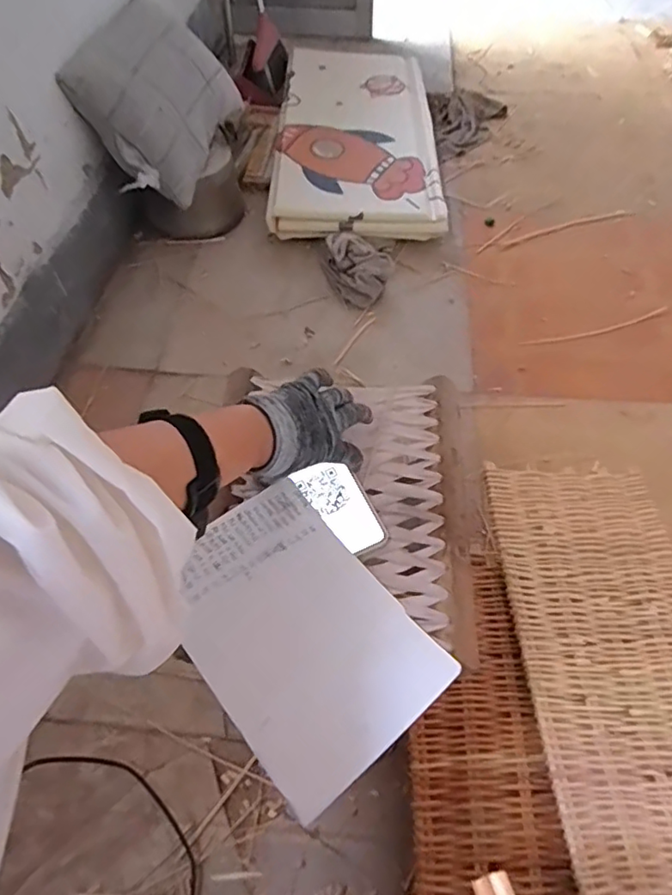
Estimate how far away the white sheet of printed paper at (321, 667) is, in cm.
48.9
